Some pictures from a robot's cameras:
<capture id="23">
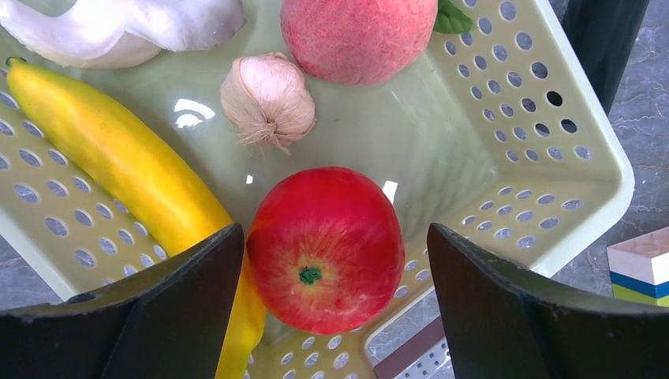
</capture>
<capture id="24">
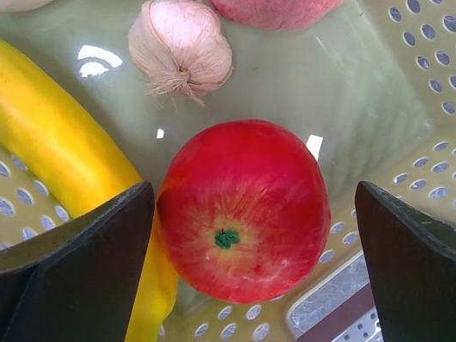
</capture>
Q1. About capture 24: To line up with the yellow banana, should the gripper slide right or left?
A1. left

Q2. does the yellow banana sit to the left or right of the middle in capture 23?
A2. left

